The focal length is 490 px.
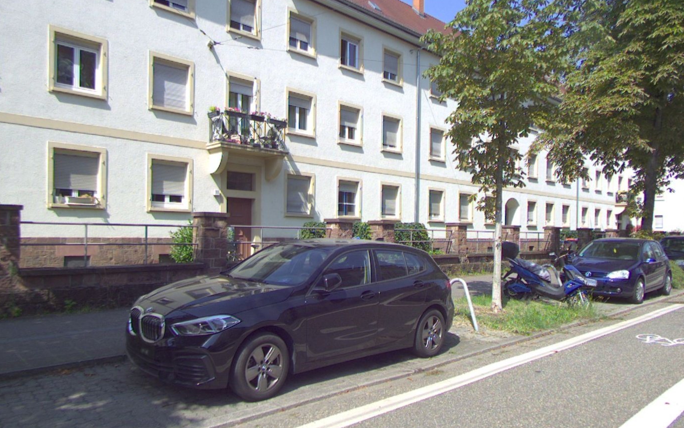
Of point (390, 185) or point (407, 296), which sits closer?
point (407, 296)

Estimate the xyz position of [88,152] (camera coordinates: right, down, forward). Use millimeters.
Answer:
(-7175, -1679, 13609)

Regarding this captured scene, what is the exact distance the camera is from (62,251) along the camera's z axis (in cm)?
1292

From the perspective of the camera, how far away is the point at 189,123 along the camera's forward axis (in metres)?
15.7

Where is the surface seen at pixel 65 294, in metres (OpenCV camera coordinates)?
(-4.39, 1.22, 7.53)

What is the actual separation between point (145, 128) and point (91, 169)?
201 cm

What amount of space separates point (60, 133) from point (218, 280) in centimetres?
1046

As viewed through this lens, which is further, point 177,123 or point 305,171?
point 305,171

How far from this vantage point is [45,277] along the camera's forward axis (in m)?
7.42

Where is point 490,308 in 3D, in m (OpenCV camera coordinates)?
(2.81, 1.72, 9.51)

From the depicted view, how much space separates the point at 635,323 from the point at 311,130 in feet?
43.7

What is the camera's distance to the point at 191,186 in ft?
51.5

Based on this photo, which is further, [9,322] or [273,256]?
[9,322]

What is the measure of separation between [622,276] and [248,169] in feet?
37.8

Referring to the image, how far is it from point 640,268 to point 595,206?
3121cm

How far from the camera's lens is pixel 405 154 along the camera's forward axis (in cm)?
2350

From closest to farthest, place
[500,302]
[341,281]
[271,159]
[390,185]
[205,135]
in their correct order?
1. [341,281]
2. [500,302]
3. [205,135]
4. [271,159]
5. [390,185]

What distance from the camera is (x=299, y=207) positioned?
19.1 meters

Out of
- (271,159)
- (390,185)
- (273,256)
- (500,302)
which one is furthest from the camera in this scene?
(390,185)

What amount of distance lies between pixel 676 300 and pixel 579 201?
2765 cm

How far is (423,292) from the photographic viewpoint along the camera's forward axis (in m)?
6.13

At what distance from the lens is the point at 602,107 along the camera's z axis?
1437cm

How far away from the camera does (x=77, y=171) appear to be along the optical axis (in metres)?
13.4
